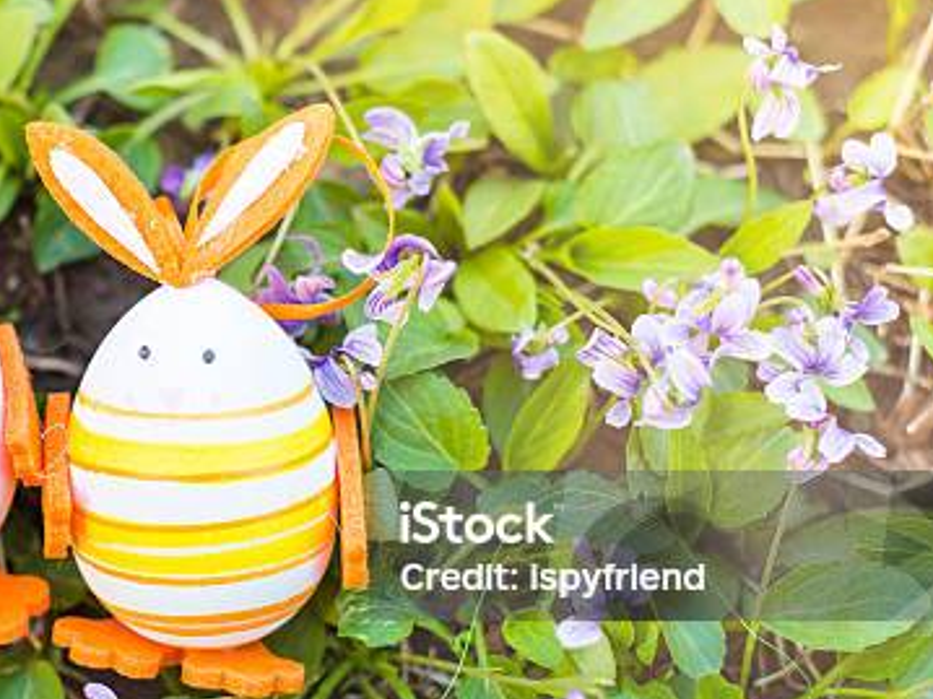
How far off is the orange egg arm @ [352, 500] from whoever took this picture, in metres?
about 0.430 metres
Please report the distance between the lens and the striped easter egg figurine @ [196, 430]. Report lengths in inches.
about 16.4 inches
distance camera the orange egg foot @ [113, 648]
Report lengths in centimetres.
about 44.0 centimetres
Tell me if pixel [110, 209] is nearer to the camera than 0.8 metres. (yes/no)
yes
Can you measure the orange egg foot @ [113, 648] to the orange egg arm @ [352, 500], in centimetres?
about 4.7 centimetres
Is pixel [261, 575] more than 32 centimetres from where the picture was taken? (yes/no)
yes
